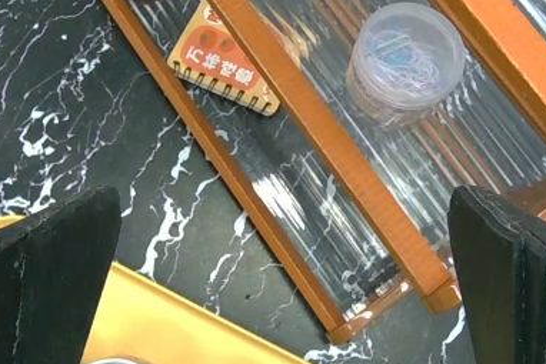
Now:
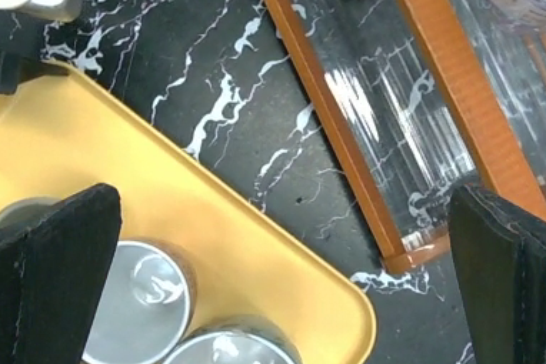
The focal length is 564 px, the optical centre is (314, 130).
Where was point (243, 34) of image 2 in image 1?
[177, 162]
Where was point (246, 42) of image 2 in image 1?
[181, 168]
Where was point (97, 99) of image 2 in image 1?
hidden
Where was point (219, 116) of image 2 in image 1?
[166, 236]
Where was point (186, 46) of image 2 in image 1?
[129, 180]
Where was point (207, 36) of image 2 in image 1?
[147, 168]
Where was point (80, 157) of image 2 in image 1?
hidden
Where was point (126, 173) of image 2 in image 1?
hidden
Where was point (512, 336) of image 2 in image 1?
on the gripper
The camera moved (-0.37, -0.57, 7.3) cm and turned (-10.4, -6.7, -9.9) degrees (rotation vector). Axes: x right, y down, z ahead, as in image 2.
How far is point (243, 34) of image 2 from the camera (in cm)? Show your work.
Same point in image 1: (177, 162)
Lens distortion: small
With the camera's turn undone = (177, 162) rotated by (10.4, 6.7, 9.9) degrees = (250, 42)
Shift in y = 42 - 34 = 8 px, too small to triangulate
Depth by eye ≈ 40.5 cm
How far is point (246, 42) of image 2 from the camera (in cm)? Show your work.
Same point in image 1: (181, 168)
Lens distortion: small
With the camera's turn undone = (181, 168) rotated by (10.4, 6.7, 9.9) degrees = (253, 48)
Shift in x = 253 - 246 = 7 px, too small to triangulate
Depth by eye ≈ 40.5 cm
